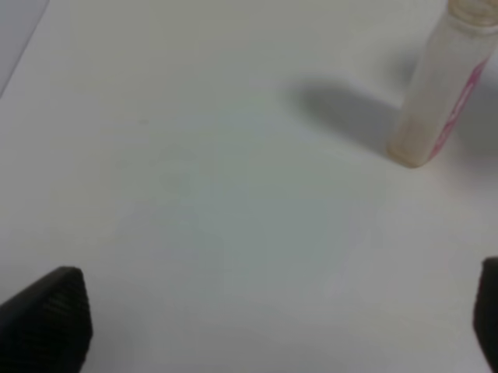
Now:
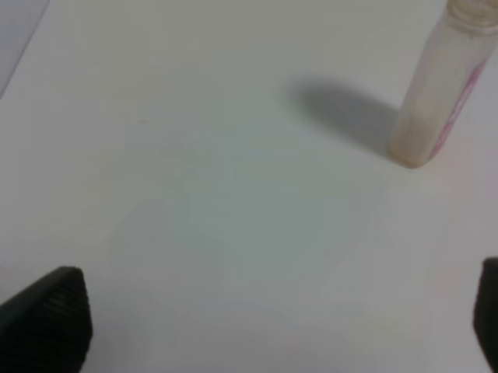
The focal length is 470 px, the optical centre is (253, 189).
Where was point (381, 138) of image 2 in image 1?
[381, 138]
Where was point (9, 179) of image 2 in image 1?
[8, 178]
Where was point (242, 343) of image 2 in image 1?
[242, 343]
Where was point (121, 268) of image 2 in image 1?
[121, 268]
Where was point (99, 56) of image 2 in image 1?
[98, 56]
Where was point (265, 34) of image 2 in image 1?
[265, 34]
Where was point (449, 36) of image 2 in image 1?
[449, 36]
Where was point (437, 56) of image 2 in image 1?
[438, 56]
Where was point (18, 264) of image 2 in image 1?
[17, 264]
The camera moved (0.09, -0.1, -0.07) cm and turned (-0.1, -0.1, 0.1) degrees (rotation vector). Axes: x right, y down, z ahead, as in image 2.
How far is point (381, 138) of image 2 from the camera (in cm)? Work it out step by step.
In image 1: (381, 138)
Lens distortion: small
Corrected for the turn = (381, 138) rotated by (0.1, 0.1, -0.1) degrees = (382, 137)
Parallax in x = 382 - 381 = 1 px, too small to triangulate
Estimated depth ≈ 41.5 cm
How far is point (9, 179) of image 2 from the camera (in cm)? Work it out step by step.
In image 1: (8, 178)
Lens distortion: small
Corrected for the turn = (8, 178) rotated by (0.1, 0.1, -0.1) degrees = (9, 178)
Parallax in y = 178 - 179 = -1 px, too small to triangulate
Estimated depth ≈ 37.5 cm
